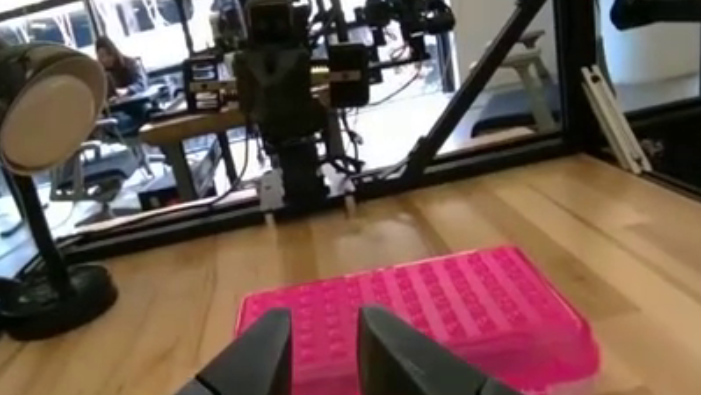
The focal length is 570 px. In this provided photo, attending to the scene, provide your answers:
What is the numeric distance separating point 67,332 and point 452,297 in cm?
40.8

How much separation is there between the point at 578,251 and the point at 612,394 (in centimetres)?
19.8

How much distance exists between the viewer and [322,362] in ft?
1.035

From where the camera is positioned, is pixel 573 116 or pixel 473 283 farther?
pixel 573 116

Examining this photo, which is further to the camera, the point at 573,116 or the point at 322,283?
the point at 573,116

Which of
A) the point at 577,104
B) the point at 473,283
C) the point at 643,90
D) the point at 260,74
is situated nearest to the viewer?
the point at 473,283

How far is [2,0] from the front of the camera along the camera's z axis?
4043mm

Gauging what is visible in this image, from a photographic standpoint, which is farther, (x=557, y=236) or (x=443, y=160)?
(x=443, y=160)

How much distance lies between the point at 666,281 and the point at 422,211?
290 mm

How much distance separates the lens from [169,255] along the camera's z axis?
0.714m

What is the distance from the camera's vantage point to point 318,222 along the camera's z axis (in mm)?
735

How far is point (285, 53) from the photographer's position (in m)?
0.560

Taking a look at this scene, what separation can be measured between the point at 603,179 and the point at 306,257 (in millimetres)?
347

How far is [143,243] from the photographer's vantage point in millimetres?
748

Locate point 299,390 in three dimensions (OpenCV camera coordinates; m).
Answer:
(-0.028, 0.107, 0.307)

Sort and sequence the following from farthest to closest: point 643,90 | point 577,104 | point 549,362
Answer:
point 643,90
point 577,104
point 549,362

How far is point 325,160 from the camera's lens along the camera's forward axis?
0.759 meters

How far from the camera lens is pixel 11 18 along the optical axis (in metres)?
4.062

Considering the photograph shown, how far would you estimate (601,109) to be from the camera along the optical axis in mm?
738

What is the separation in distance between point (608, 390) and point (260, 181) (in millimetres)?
523

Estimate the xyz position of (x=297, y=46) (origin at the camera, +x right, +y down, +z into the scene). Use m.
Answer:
(-0.055, -0.152, 0.585)

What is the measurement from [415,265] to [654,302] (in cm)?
17.6

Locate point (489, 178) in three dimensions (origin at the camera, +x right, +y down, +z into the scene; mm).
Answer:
(176, -24, 770)
